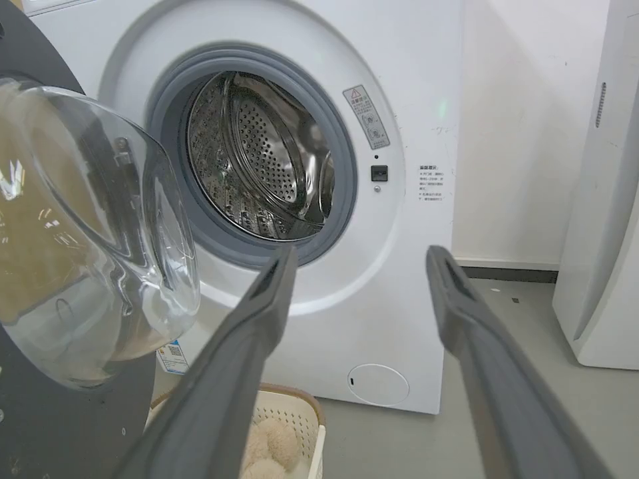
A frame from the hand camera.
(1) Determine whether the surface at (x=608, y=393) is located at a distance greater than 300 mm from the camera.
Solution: Yes
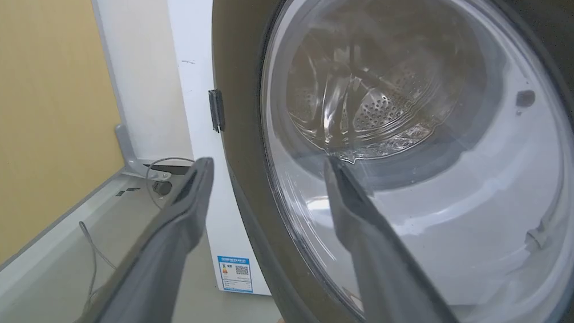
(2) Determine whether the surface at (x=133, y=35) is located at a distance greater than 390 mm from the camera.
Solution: Yes
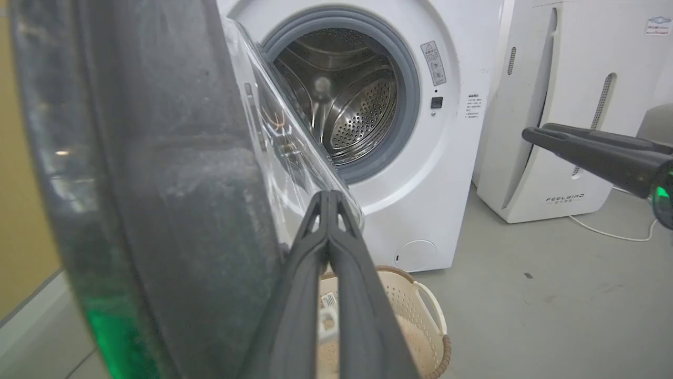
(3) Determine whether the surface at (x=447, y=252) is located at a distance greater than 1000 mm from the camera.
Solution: No
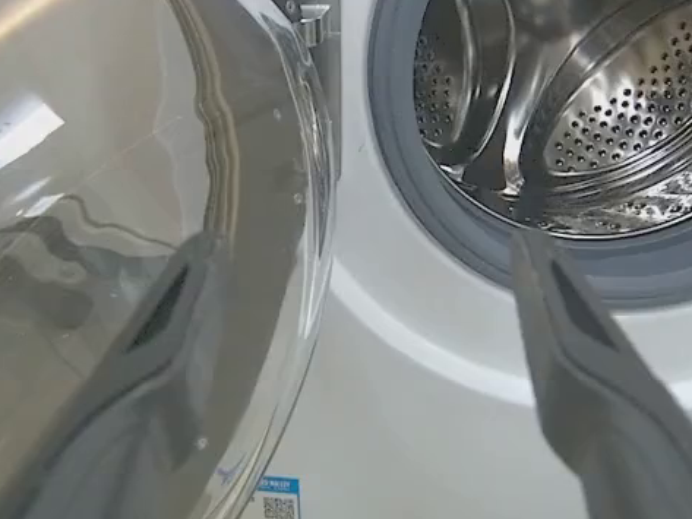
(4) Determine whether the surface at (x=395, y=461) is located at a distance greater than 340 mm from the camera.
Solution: Yes
